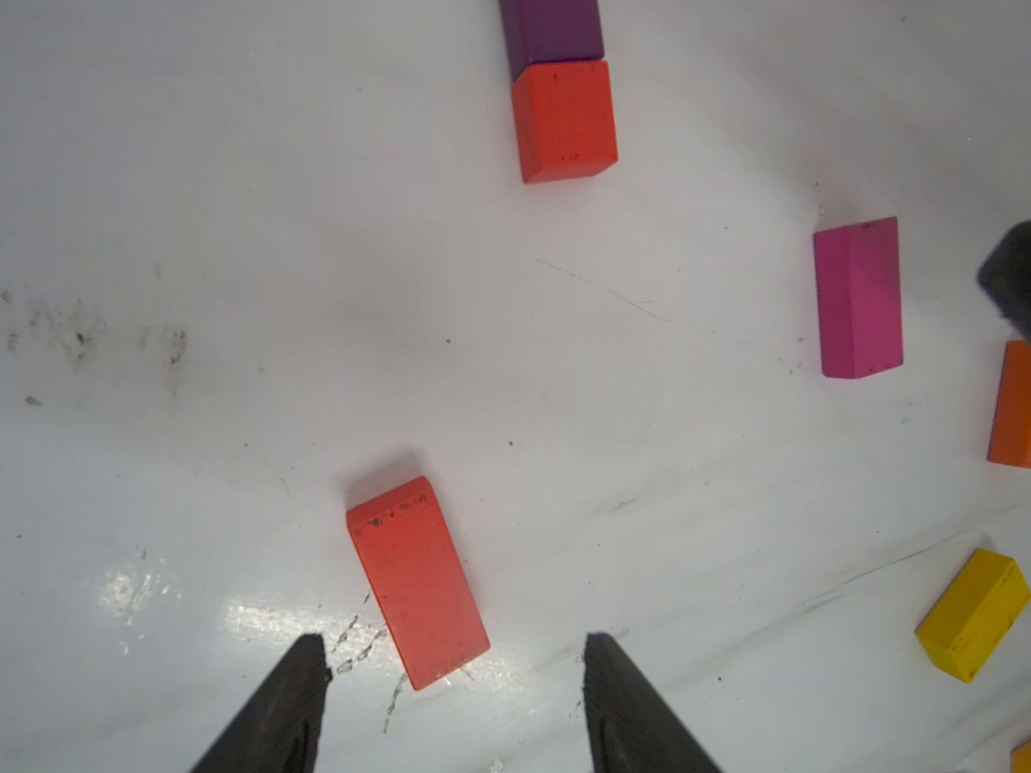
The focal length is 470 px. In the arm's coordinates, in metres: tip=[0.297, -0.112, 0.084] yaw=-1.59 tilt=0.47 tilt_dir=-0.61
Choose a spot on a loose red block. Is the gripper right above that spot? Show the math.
Loose red block: pixel (417, 580)
Going straight down, the gripper lands at: (406, 548)
Offset right in the image ≈ 0.004 m
Offset up in the image ≈ -0.011 m
Image right, in the arm's axes = (cos(yaw), sin(yaw)) = (cos(-1.59), sin(-1.59)) = (-0.019, -1.000)
Image up, in the arm's axes = (-sin(yaw), cos(yaw)) = (1.000, -0.019)
Move = offset right * image right + offset up * image up = 0.004 * (-0.019, -1.000) + (-0.011) * (1.000, -0.019) = (-0.011, -0.004) m
Target = tip + move = (0.297, -0.112) + (-0.011, -0.004) = (0.286, -0.116) m
Length of the move = sqrt((-0.011)^2 + (-0.004)^2) = 0.012 m
Lined up (within 0.02 m)? 0.012 < 0.02, so yes
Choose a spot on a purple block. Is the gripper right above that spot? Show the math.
Purple block: pixel (551, 24)
Going straight down, the gripper lands at: (406, 548)
Offset right in the image ≈ 0.047 m
Offset up in the image ≈ 0.156 m
Image right, in the arm's axes = (cos(yaw), sin(yaw)) = (cos(-1.59), sin(-1.59)) = (-0.019, -1.000)
Image up, in the arm's axes = (-sin(yaw), cos(yaw)) = (1.000, -0.019)
Move = offset right * image right + offset up * image up = 0.047 * (-0.019, -1.000) + 0.156 * (1.000, -0.019) = (0.155, -0.050) m
Target = tip + move = (0.297, -0.112) + (0.155, -0.050) = (0.452, -0.162) m
Length of the move = sqrt(0.155^2 + (-0.050)^2) = 0.163 m
Lined up (within 0.02 m)? 0.163 >= 0.02, so no
